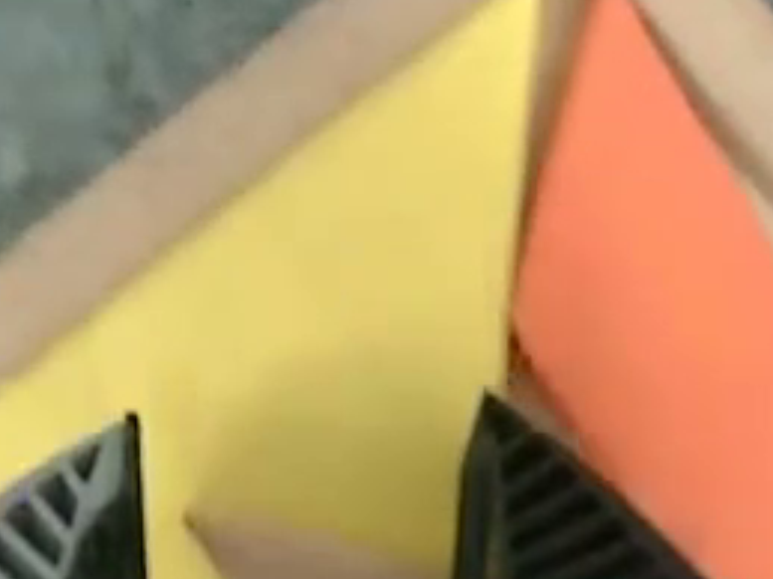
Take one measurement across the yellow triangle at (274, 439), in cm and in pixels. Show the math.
Real span ~ 3.3 cm
Opposite edges: (144, 276), (356, 542)
Span in pixels = sqrt((356 - 144)**2 + (542 - 276)**2) = 340 px
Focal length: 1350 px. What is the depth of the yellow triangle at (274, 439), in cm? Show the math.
Distance from the camera = focal length * real span / span in pixels = 1350 * 3.3 / 340 = 13.1 cm
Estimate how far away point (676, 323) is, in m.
0.13
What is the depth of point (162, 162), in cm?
13.4
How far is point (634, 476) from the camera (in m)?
0.13
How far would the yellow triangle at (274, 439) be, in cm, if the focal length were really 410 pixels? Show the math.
Distance from the camera = focal length * real span / span in pixels = 410 * 3.3 / 340 = 4.0 cm
